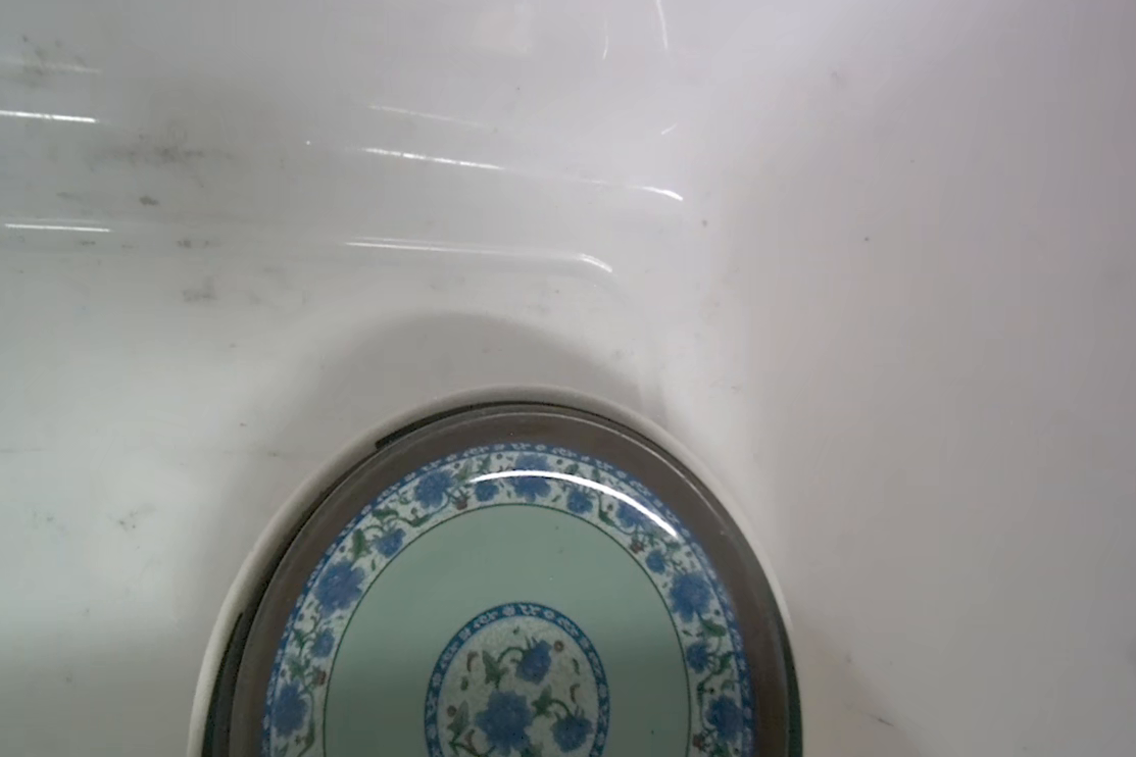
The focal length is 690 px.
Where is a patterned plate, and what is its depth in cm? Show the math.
Location: (510, 715)
Opposite edges: (229, 721), (791, 721)
Apparent span = 791 - 229 = 562 px
Physical span ≈ 15.6 cm
Depth = focal length · physical span / apparent span = 690 · 15.6 / 562 = 19.2 cm
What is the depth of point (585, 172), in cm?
23.2
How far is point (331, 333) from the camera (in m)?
0.203
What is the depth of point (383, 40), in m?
0.176
